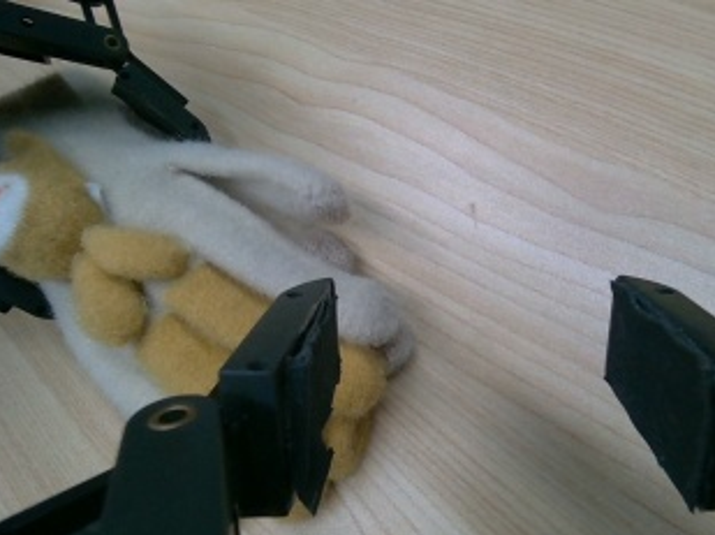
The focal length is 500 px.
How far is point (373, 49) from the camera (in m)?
0.216
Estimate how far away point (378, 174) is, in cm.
18.7
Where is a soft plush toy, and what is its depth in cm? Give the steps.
Position in the image: (100, 207)
Endpoints: (119, 406), (216, 146)
Span in the image = √((216 - 119)² + (406 - 146)²) = 278 px
Physical span ≈ 8.7 cm
Depth = focal length × physical span / span in the image = 500 × 8.7 / 278 = 15.6 cm
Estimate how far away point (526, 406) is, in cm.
14.1
